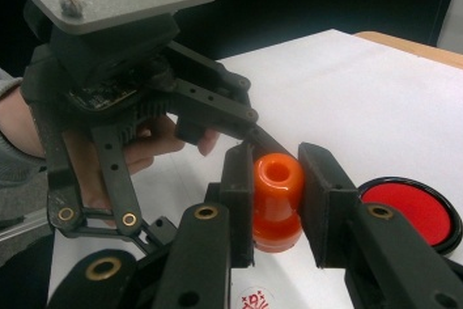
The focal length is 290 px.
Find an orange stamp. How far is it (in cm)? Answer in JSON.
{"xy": [275, 204], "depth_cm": 9.3}
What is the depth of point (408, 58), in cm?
42.4
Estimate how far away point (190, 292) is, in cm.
4.8
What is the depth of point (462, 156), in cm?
24.8
